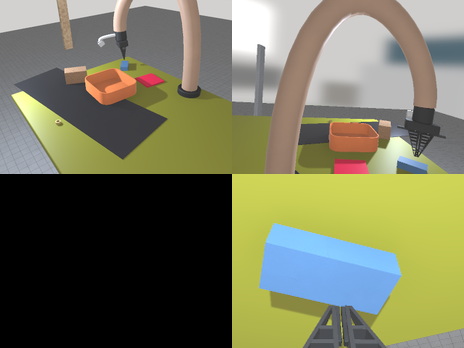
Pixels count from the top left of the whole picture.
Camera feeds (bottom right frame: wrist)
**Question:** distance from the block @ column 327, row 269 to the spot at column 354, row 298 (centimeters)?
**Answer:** 2.9

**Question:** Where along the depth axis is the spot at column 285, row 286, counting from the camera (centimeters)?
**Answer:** 14.8

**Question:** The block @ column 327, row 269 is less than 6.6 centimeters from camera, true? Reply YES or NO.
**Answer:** NO

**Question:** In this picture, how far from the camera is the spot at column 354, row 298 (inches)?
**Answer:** 6.1

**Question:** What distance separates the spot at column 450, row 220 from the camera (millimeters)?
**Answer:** 146

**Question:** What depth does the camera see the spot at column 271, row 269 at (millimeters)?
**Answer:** 139

